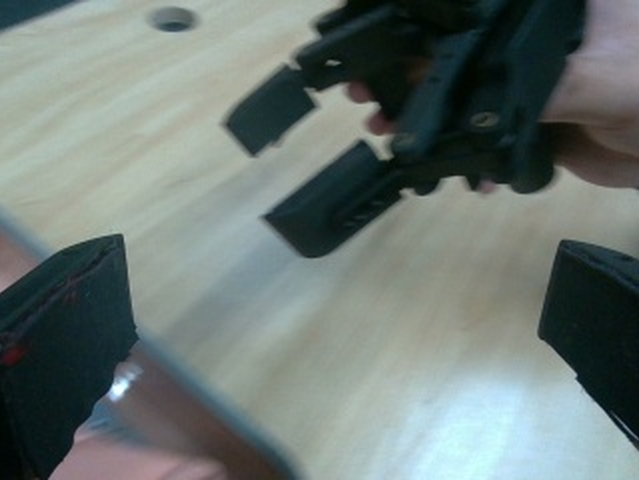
From the viewpoint of this photo, the surface at [514, 431] is twenty-five centimetres away.
The camera is separated from the surface at [522, 385] by twenty-seven centimetres.
The camera sees the surface at [210, 137] at a depth of thirty-five centimetres.
Along the camera's viewing axis, the surface at [536, 255] is thirty-three centimetres out.
The surface at [522, 385] and the surface at [616, 273] are twenty-two centimetres apart.
